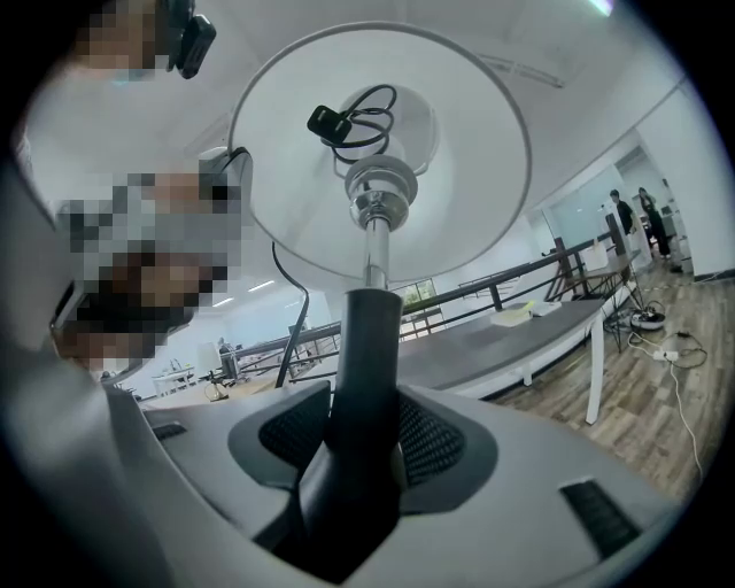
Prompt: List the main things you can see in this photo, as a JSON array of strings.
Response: ["gripper jaws", "black post", "shiny metal stem", "pale round lampshade", "coiled black cable", "tables", "dark railing", "people", "white power strip", "wood-look floor"]

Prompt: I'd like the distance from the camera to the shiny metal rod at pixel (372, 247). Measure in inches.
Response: ~4.3 in.

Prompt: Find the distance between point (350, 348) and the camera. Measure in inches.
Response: ~3.7 in.

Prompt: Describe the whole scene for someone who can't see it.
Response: A fisheye view shows a gripper with two dark, textured jaws around a black post, with a shiny metal stem and a wide, pale lampshade-like piece above it. Behind it is a bright room with long tables, dark railings and a wood-look floor with cables on it. Two people stand in the background on the right, and part of the left side is pixelated.

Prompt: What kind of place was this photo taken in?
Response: It was taken indoors, in a bright, open office-like room with white walls and a wood-look floor.

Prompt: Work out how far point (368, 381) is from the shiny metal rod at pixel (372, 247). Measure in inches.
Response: ~3.2 in.

